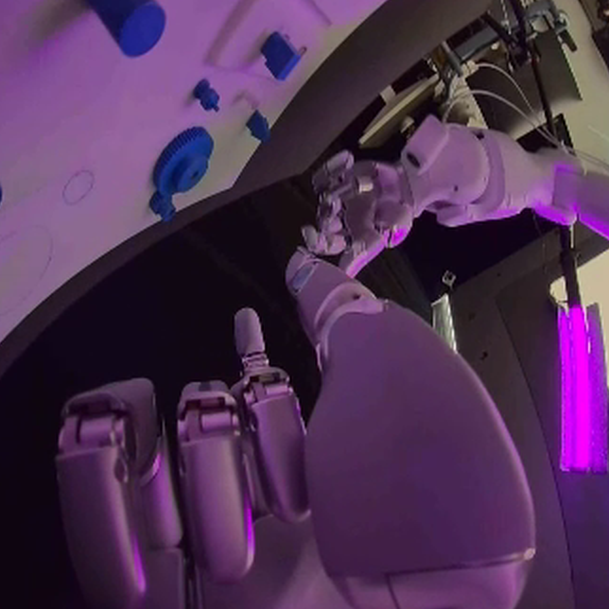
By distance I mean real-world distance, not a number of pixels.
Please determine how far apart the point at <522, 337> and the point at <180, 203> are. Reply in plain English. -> I'd say 2287 millimeters.
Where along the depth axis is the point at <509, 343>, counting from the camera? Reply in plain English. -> Looks like 1650 millimeters.
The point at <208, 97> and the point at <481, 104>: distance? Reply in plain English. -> I get 1458 millimeters.
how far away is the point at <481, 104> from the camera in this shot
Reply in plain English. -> About 996 millimeters.
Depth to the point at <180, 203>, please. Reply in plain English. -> The camera is 292 millimeters from the point at <180, 203>.
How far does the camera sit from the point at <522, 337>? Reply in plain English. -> Somewhere near 1564 millimeters.
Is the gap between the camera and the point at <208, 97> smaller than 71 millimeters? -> no
